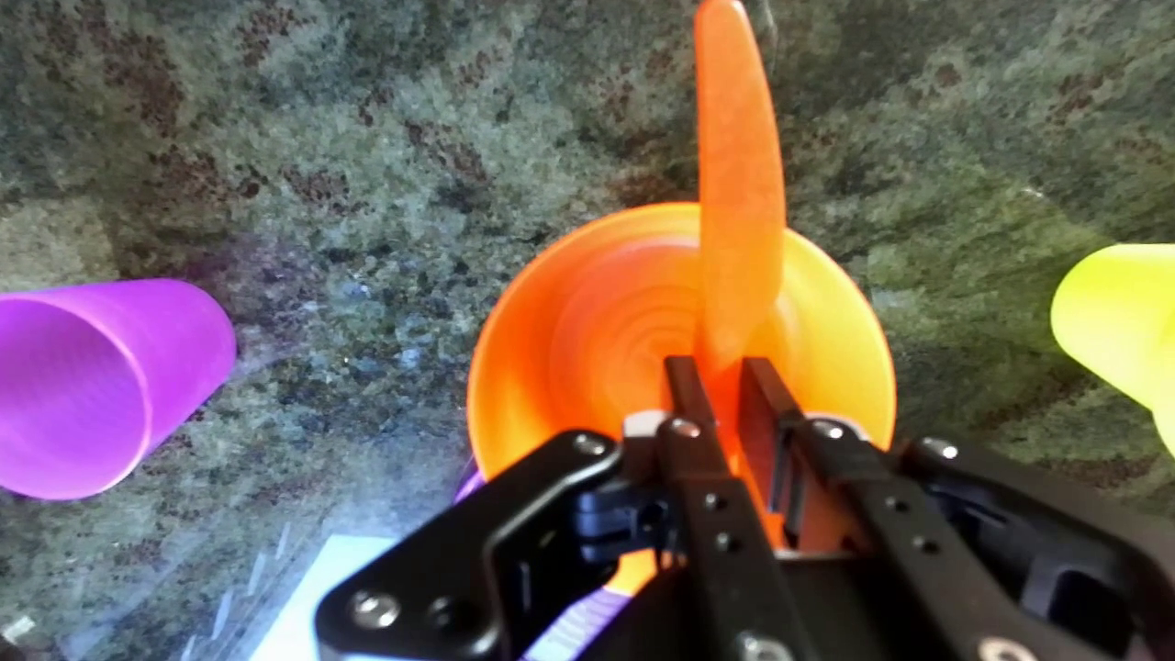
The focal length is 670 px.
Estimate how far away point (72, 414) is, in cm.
27.8
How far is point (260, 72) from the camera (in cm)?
28.8
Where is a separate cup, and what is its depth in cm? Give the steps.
Location: (104, 420)
Endpoints: (117, 282), (117, 482)
Size in pixels = 482 − 282 = 200 px
Physical size ≈ 7.7 cm
Distance from the camera = focal length × physical size / size in pixels = 670 × 7.7 / 200 = 25.8 cm
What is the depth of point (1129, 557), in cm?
9.3
